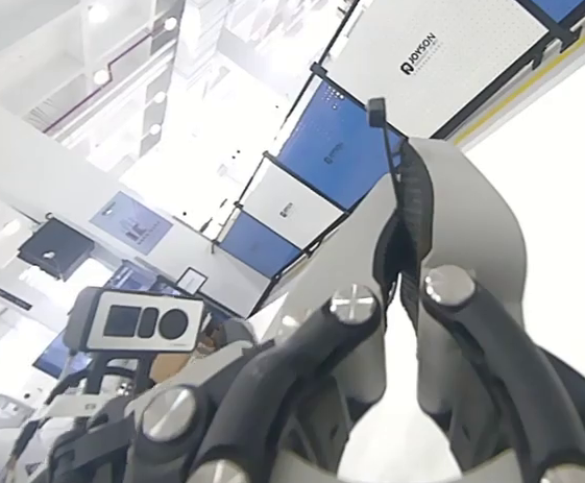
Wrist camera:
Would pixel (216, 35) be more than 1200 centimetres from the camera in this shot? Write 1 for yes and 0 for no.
0
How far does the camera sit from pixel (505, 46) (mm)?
approximately 1922 millimetres
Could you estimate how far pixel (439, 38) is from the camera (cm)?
approximately 207.2 centimetres
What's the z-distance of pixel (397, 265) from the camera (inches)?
approximately 4.5 inches
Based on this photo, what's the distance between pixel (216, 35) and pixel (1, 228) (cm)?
approximately 277.0 centimetres
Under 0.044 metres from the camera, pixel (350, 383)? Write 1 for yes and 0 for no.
0
